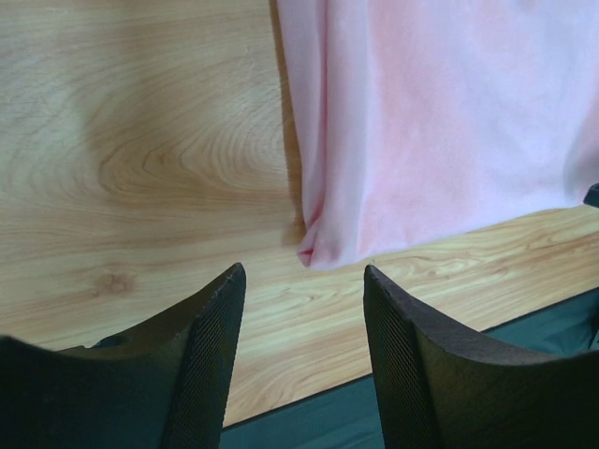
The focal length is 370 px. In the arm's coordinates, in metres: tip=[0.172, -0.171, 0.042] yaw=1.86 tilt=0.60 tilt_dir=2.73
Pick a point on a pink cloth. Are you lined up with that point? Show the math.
Pink cloth: pixel (445, 116)
Where the gripper would land if it went straight down: (273, 240)
Offset right in the image ≈ 0.085 m
Offset up in the image ≈ 0.057 m
Image right, in the arm's axes = (cos(yaw), sin(yaw)) = (cos(1.86), sin(1.86)) = (-0.285, 0.958)
Image up, in the arm's axes = (-sin(yaw), cos(yaw)) = (-0.958, -0.285)
Move = offset right × image right + offset up × image up = 0.085 × (-0.285, 0.958) + 0.057 × (-0.958, -0.285) = (-0.079, 0.065) m
Goal = tip + move = (0.172, -0.171) + (-0.079, 0.065) = (0.093, -0.106) m
Distance to move = √((-0.079)² + 0.065²) = 0.102 m
Lined up (within 0.02 m)? 0.102 ≥ 0.02, so no
